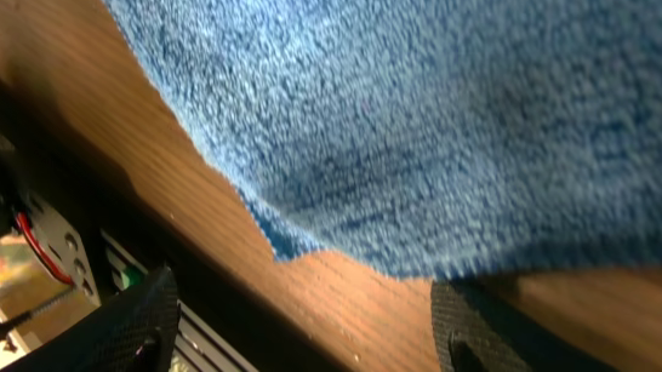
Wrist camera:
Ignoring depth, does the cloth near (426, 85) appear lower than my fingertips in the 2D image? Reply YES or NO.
NO.
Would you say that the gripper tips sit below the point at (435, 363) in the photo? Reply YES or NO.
NO.
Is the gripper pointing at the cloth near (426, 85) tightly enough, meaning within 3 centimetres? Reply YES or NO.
NO.
